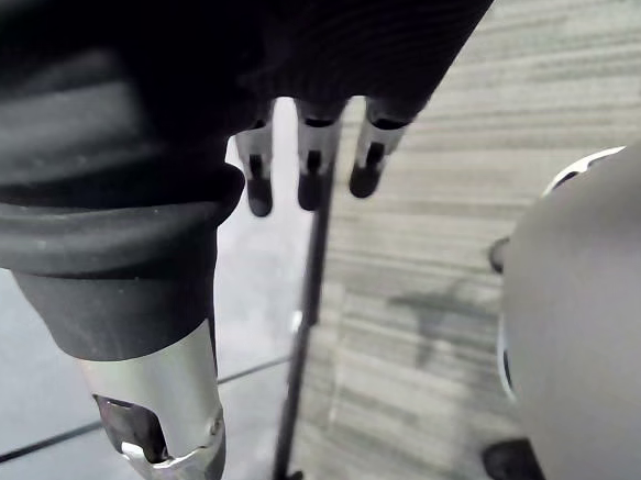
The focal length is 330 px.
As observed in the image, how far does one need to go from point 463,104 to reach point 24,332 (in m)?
0.668

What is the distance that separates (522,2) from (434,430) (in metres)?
0.713

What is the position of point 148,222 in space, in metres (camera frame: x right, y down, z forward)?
(-0.027, -0.003, 0.050)

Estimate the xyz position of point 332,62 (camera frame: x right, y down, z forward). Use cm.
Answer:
(0.2, -3.3, 6.2)

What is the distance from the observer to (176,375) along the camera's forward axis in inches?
2.74

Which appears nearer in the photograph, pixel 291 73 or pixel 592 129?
pixel 291 73

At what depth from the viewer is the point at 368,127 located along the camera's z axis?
0.362 ft

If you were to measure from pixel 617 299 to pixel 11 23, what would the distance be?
0.586ft

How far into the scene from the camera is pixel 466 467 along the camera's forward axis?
0.546 meters

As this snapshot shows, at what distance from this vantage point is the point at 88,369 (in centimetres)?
6.3

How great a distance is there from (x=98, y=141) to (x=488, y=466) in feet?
2.182

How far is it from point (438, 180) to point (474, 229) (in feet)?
0.340

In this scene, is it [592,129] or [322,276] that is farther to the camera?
[322,276]

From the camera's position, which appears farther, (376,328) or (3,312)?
(376,328)

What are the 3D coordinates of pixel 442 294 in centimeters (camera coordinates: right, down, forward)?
(20.8, 9.4, 58.2)

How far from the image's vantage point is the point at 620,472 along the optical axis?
12.6 centimetres

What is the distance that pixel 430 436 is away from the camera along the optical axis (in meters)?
0.577

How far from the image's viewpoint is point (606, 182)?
0.156 meters

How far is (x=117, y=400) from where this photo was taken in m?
0.066

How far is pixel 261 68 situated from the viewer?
0.049 m

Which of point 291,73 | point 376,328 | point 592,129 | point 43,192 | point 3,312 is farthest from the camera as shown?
point 376,328

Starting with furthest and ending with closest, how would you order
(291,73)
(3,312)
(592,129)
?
1. (592,129)
2. (3,312)
3. (291,73)

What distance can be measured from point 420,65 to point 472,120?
0.577 metres
